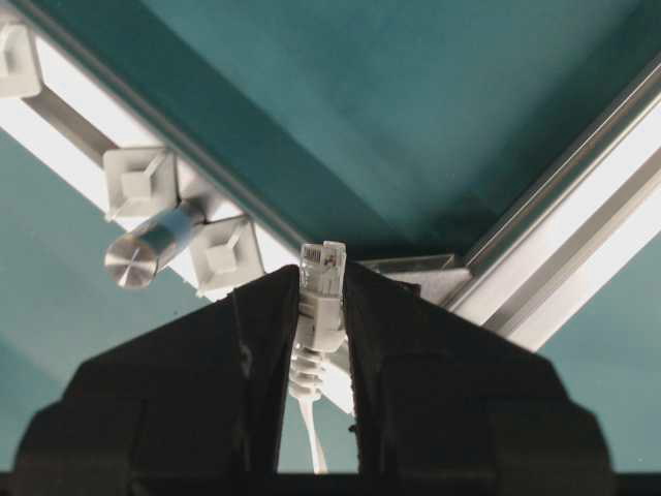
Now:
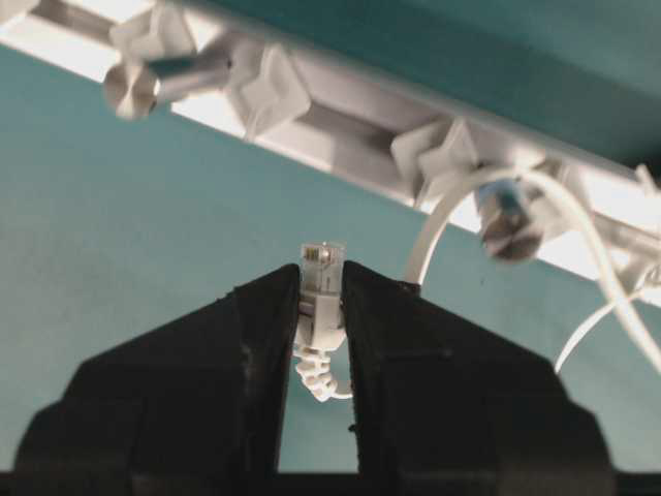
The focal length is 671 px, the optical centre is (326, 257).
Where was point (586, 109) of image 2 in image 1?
[302, 189]
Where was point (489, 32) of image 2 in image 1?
[239, 95]
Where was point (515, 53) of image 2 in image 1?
[257, 121]
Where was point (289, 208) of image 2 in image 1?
[17, 188]
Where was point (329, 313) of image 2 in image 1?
moved
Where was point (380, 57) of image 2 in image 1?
[139, 80]
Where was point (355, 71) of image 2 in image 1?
[93, 81]
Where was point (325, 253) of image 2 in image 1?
moved
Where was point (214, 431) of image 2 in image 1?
on the gripper
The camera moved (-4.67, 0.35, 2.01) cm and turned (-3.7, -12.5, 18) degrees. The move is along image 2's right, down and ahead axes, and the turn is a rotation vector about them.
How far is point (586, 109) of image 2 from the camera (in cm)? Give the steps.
Same point in image 1: (302, 189)
Lens distortion: small
Corrected for the turn = (302, 189) rotated by (3.7, 12.5, -18) degrees = (420, 132)
Disparity in x = 420 - 586 = -166 px
Pixels from centre = 420 - 326 = 94 px
Depth = (focal length · move right - pixels from centre · move ahead) / disparity = (671 · (-4.67) - 94 · 2.01) / (-166) = (-3133.57 - 188.94) / (-166) = -3322.51 / (-166) = 20.0 cm
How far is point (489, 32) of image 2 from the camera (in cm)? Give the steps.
Same point in image 1: (239, 95)
Lens distortion: small
Corrected for the turn = (239, 95) rotated by (3.7, 12.5, -18) degrees = (331, 64)
Disparity in x = 331 - 489 = -158 px
Pixels from centre = 331 - 326 = 5 px
Depth = (focal length · move right - pixels from centre · move ahead) / disparity = (671 · (-4.67) - 5 · 2.01) / (-158) = (-3133.57 - 10.05) / (-158) = -3143.62 / (-158) = 19.9 cm
